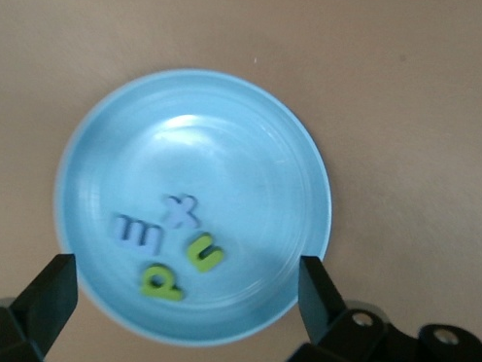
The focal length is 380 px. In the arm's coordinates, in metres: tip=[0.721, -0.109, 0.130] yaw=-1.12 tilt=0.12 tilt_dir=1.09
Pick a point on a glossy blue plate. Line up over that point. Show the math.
Glossy blue plate: at (193, 198)
Spot straight below the gripper: (209, 215)
Error right in the picture ≈ -0.012 m
Error up in the picture ≈ 0.014 m
Picture right, in the arm's axes = (cos(yaw), sin(yaw)) = (cos(-1.12), sin(-1.12)) = (0.436, -0.900)
Picture up, in the arm's axes = (-sin(yaw), cos(yaw)) = (0.900, 0.436)
Move = error right × picture right + error up × picture up = -0.012 × (0.436, -0.900) + 0.014 × (0.900, 0.436) = (0.007, 0.017) m
Goal = tip + move = (0.721, -0.109) + (0.007, 0.017) = (0.728, -0.092) m
Distance to move = √(0.007² + 0.017²) = 0.018 m
Lined up before moving (within 0.02 m)? 0.018 < 0.02, so yes
